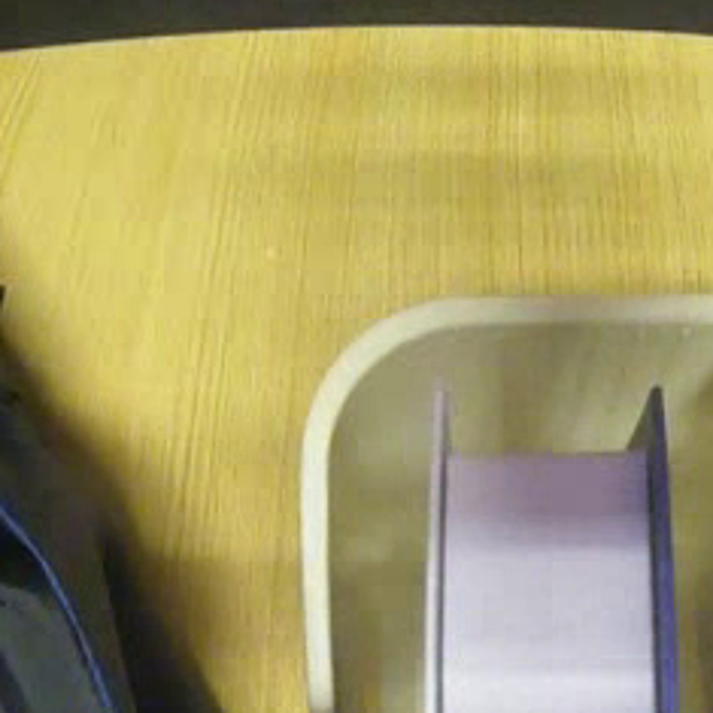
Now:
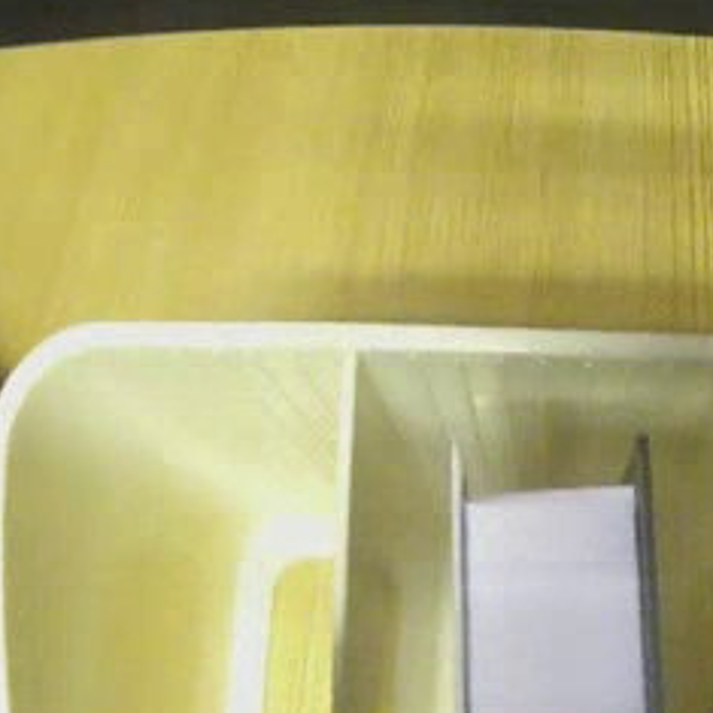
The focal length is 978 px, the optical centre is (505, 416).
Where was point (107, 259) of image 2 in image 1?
[208, 276]
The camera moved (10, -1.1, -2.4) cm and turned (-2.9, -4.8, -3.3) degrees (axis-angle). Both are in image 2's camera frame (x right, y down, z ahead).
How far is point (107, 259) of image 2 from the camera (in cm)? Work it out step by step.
Match in image 1: (208, 276)
Lens distortion: too large to triangulate
Depth by eye ≈ 43.4 cm
